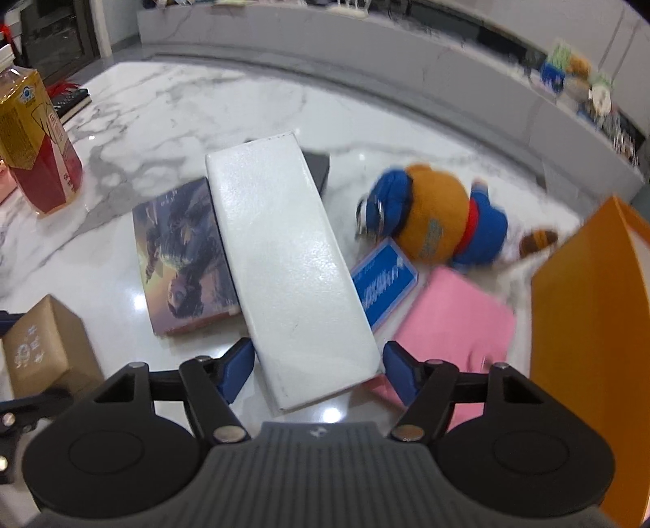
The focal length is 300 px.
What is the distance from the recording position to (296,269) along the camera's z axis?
0.14 metres

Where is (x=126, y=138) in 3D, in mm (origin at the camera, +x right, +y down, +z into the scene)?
(-222, -156, 275)

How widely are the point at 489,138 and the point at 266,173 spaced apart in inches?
53.30

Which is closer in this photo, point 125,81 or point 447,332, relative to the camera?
point 447,332

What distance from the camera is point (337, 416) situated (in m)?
0.16

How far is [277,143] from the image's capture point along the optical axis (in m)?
0.15

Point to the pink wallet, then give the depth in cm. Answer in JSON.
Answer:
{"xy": [455, 321], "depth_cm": 17.9}

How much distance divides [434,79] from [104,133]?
137.3cm

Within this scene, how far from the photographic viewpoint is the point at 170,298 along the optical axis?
6.23 inches

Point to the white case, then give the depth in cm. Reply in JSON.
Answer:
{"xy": [291, 268], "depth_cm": 13.9}

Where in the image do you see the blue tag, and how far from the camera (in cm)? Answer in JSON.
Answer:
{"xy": [384, 280], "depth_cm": 19.8}

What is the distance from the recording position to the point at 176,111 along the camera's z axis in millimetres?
304

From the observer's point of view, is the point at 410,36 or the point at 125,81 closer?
the point at 125,81

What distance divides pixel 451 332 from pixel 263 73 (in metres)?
1.44

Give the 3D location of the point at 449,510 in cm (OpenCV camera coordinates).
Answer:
(2.1, 3.8, 3.5)

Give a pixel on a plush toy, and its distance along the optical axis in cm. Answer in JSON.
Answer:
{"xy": [435, 230], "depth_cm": 18.6}

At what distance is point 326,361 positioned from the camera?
127 mm

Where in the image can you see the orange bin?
(589, 317)

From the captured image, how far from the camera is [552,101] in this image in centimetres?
89.8

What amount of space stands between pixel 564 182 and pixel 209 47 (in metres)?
2.09

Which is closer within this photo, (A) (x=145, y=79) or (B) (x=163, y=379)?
(B) (x=163, y=379)

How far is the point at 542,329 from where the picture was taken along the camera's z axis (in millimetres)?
188
